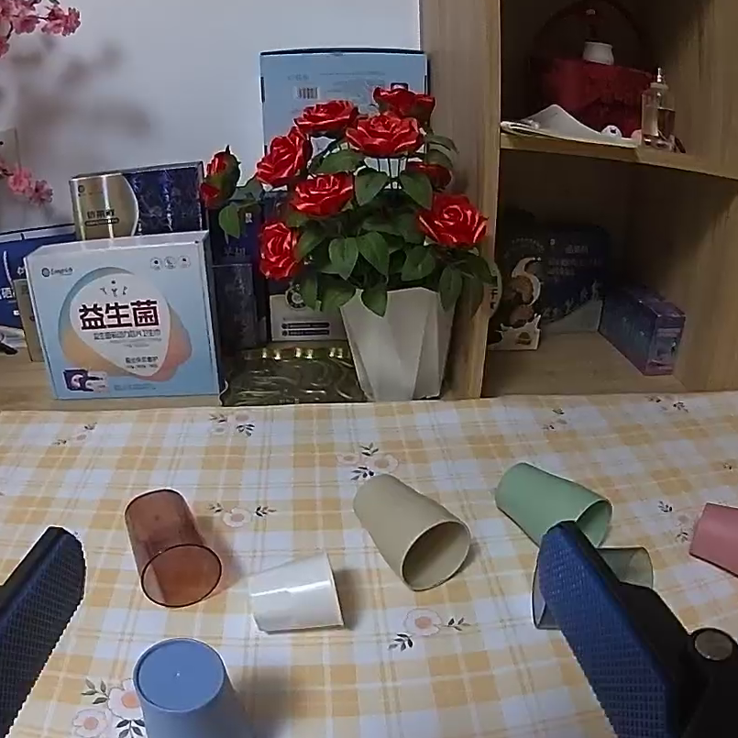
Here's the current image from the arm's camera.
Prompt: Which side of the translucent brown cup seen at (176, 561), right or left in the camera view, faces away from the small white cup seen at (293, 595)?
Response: Left.

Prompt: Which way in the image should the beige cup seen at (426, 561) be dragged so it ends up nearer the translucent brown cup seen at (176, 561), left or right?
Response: Left.

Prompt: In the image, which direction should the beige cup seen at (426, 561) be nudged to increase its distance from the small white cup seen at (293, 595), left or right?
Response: Right.

